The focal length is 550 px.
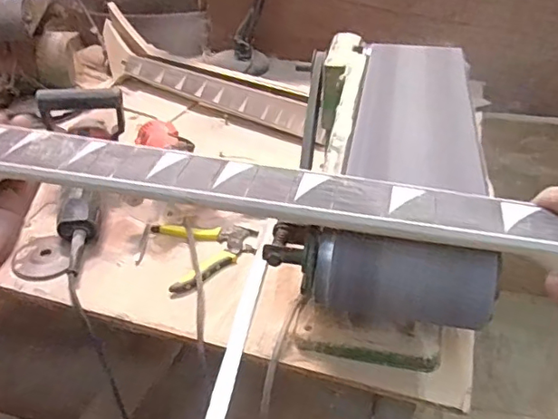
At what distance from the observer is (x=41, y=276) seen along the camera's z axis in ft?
2.315

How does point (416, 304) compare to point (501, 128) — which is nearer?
point (416, 304)

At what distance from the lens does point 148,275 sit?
2.356 ft

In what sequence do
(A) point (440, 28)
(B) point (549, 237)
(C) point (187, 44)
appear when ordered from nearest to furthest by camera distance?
(B) point (549, 237), (A) point (440, 28), (C) point (187, 44)

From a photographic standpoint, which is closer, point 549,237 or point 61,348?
point 549,237

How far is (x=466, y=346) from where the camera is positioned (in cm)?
62.5

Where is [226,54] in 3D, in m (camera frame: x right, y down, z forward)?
(-0.123, -0.363, 1.291)

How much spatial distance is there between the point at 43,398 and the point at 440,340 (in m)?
1.204

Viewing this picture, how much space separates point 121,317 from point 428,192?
1.430 ft

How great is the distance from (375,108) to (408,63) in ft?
0.386

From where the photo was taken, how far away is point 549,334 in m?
1.578

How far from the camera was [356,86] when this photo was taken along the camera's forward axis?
0.559m

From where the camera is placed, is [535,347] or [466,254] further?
[535,347]

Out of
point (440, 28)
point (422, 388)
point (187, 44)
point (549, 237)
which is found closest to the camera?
point (549, 237)

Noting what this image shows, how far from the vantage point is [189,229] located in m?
0.769

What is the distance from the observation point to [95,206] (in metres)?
0.758

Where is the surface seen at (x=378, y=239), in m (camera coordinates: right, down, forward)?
(0.063, 0.019, 0.355)

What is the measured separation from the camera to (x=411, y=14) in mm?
1194

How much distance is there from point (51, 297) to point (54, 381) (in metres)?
0.920

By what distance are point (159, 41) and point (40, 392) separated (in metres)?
0.974

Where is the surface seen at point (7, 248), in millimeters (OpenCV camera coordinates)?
(-204, 30, 404)

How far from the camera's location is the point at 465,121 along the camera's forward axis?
484mm

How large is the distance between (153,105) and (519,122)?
0.796 m
